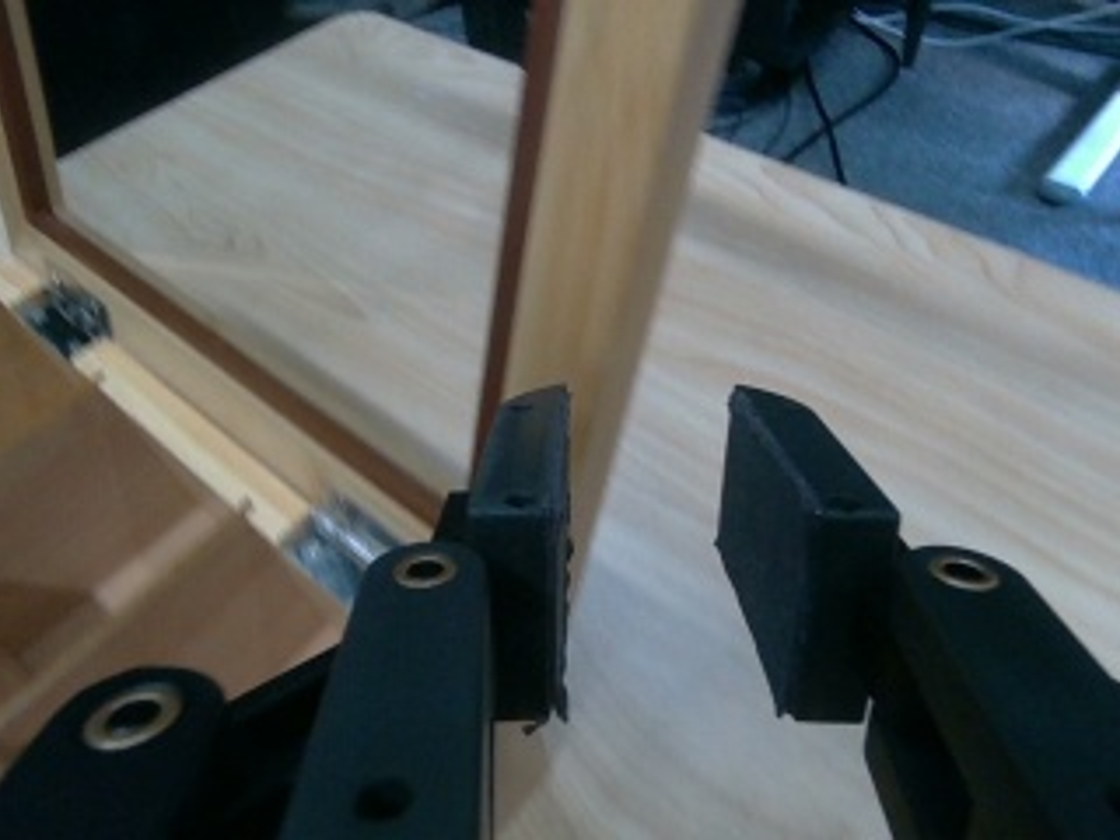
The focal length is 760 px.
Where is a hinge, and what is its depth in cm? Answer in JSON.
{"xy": [64, 316], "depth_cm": 22.7}
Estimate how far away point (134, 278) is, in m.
0.219
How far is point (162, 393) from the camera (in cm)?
20.5
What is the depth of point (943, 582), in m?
0.068
